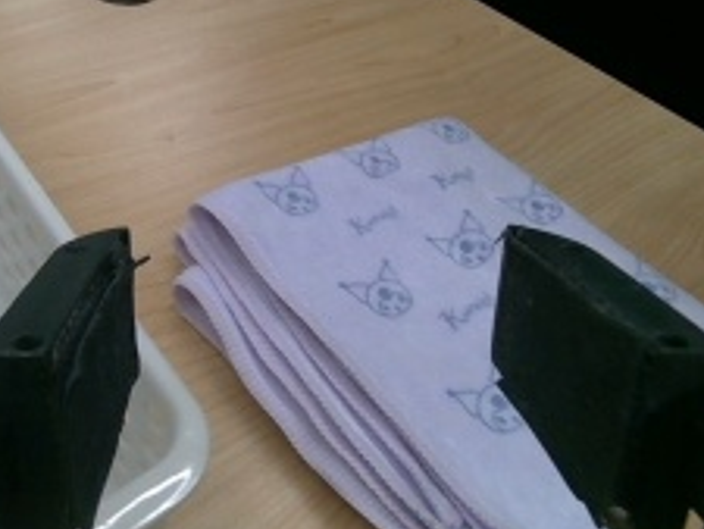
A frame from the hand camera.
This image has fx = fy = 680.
From where the picture was taken, the spot at [192, 98] is about 38.3 centimetres away.
Seen from the camera, the spot at [389, 508] lies at a depth of 22.0 centimetres.
distance from the spot at [101, 158] to the spot at [154, 20] is roughly 15.1 centimetres
Of the spot at [7, 117] and the spot at [226, 311], the one nearer the lens is the spot at [226, 311].
The spot at [7, 117] and the spot at [580, 201] sit about 31.3 centimetres from each other.
